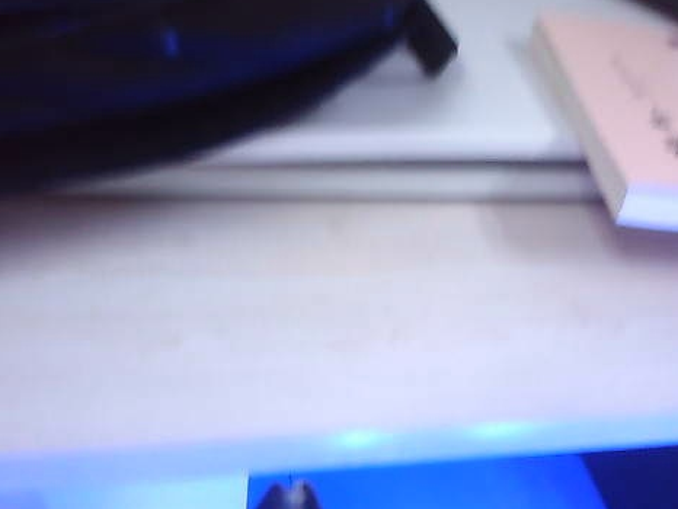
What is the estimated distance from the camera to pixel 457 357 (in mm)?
323

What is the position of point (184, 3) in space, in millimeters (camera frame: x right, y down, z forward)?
(-61, -98, 259)

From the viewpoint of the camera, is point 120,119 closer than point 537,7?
Yes

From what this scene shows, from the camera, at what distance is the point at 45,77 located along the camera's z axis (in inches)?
10.11

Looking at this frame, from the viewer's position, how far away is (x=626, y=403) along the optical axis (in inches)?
12.38

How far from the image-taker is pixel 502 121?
15.59 inches

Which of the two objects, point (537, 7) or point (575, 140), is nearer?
point (575, 140)

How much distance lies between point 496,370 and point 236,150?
6.95 inches

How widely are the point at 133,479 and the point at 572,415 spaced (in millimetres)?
195

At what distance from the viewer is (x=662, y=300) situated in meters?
0.375

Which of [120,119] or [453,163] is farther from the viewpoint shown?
[453,163]

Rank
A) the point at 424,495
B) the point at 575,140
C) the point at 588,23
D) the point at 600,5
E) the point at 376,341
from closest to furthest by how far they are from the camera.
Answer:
the point at 376,341 → the point at 575,140 → the point at 588,23 → the point at 600,5 → the point at 424,495

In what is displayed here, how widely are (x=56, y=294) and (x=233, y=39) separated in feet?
0.492

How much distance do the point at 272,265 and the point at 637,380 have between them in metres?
0.194

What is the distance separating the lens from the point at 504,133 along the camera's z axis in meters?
0.386

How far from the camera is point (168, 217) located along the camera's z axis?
37.2 cm

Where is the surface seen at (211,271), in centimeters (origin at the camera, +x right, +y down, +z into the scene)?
(-6.6, 0.9, 34.5)

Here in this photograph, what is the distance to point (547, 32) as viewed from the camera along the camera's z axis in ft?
1.491

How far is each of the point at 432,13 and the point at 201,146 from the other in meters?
0.190

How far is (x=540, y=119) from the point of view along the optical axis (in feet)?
1.324

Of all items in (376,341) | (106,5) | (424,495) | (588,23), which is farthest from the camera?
(424,495)

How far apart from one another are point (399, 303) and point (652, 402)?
0.131 m

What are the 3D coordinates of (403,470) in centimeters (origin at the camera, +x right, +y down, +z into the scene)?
(10.7, 35.7, 110.1)
